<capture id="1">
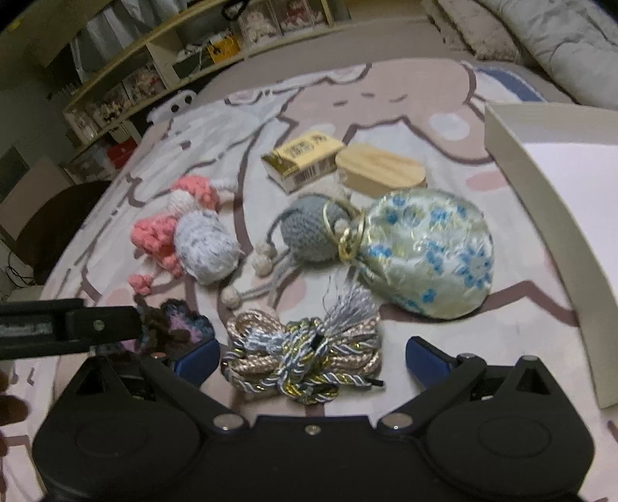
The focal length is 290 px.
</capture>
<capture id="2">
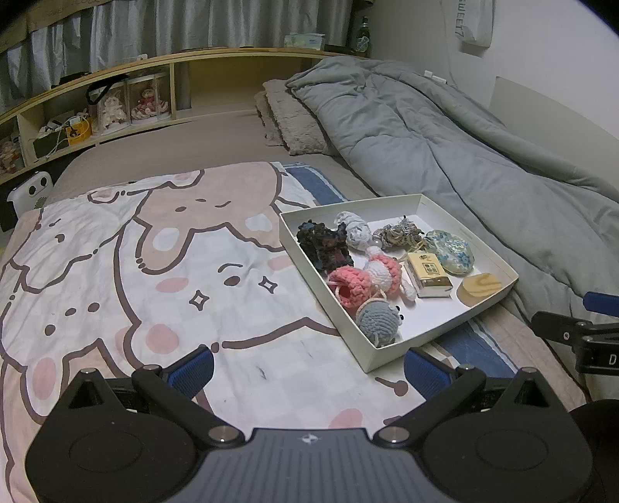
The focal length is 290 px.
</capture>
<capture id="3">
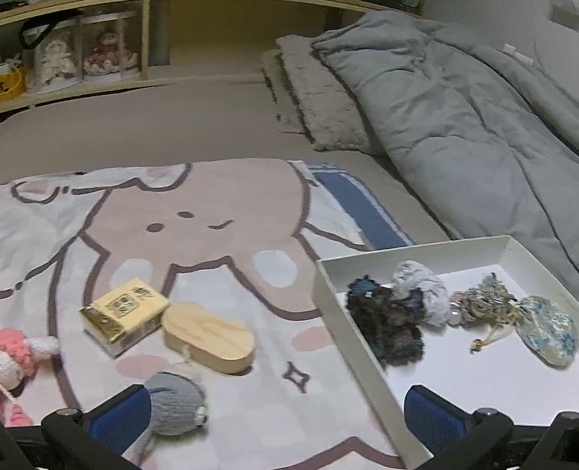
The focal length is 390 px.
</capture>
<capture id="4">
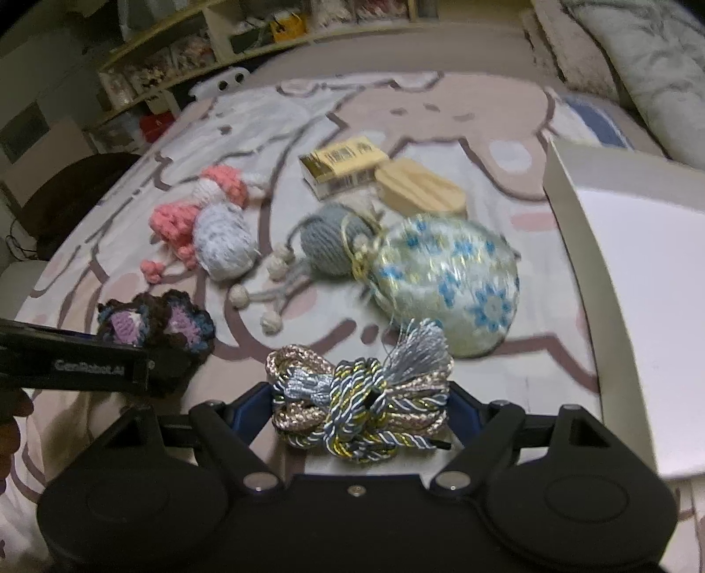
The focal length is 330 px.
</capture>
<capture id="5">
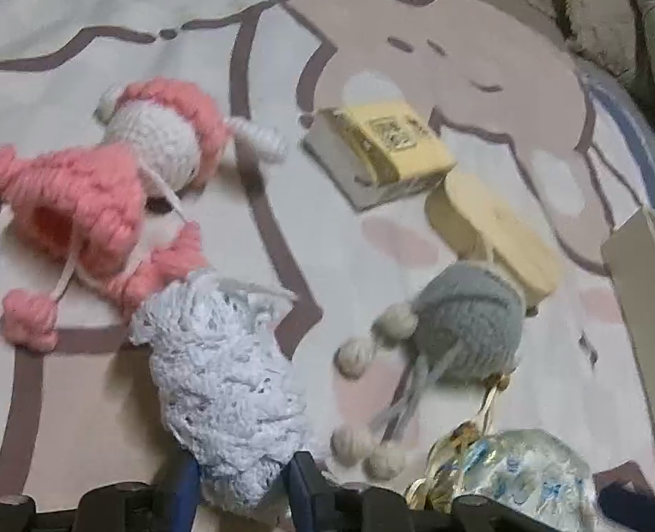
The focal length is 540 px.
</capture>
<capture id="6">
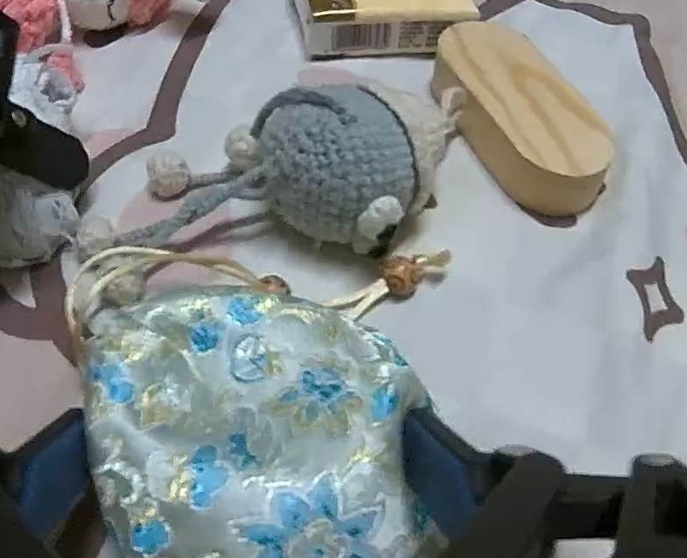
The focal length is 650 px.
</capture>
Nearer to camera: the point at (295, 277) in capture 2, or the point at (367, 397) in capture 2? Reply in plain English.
Measured from the camera, the closer of the point at (295, 277) in capture 2 and the point at (367, 397) in capture 2 is the point at (367, 397) in capture 2.
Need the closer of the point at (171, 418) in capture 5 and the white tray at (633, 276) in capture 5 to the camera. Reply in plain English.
Of the two, the point at (171, 418) in capture 5 and the white tray at (633, 276) in capture 5, the one nearest the camera is the point at (171, 418) in capture 5.
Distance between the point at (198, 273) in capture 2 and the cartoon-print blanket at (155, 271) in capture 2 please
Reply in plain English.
The distance of the point at (198, 273) in capture 2 from the cartoon-print blanket at (155, 271) in capture 2 is about 0.071m.
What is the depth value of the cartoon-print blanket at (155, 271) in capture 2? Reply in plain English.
The cartoon-print blanket at (155, 271) in capture 2 sits 0.392m from the camera.
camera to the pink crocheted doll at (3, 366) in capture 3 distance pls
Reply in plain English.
The depth of the pink crocheted doll at (3, 366) in capture 3 is 0.238m.
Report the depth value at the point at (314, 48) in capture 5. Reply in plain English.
Seen from the camera, the point at (314, 48) in capture 5 lies at a depth of 0.353m.
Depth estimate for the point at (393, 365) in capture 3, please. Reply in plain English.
The z-distance from the camera to the point at (393, 365) in capture 3 is 0.339m.
